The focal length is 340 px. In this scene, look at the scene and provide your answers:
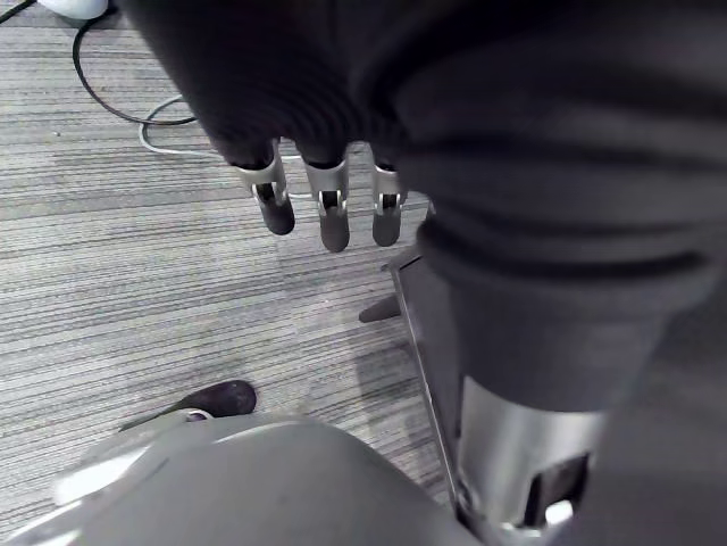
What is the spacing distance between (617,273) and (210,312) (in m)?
0.568

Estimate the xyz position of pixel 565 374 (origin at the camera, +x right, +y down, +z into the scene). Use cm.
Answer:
(3.4, 1.6, 6.0)

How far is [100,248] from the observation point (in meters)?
0.504

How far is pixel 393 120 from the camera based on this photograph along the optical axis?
0.223 feet

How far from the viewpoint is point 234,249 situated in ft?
1.849

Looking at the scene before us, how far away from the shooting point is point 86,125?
517mm

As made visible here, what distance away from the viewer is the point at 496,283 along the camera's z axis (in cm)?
6.0

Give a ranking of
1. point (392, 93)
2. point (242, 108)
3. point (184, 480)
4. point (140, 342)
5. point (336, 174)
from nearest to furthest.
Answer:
1. point (392, 93)
2. point (242, 108)
3. point (184, 480)
4. point (336, 174)
5. point (140, 342)

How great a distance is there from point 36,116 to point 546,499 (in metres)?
0.734

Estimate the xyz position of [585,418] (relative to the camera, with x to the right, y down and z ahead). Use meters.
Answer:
(0.039, 0.025, 0.063)

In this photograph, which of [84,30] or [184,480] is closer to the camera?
[184,480]

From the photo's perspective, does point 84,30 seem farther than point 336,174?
Yes

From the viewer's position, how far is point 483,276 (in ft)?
0.202

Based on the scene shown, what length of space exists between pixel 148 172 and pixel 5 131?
0.613ft

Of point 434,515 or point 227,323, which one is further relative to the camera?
point 227,323

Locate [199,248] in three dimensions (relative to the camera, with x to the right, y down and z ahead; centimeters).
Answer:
(-27.5, -5.5, 54.6)

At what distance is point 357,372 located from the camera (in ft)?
1.964

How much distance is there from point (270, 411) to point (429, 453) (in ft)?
0.967

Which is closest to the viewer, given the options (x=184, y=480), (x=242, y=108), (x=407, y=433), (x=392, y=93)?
(x=392, y=93)

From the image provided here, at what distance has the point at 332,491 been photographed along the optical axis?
92 millimetres

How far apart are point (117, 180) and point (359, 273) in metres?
0.403

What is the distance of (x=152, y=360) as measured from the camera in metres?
0.504

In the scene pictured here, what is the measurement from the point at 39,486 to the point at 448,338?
0.560 meters
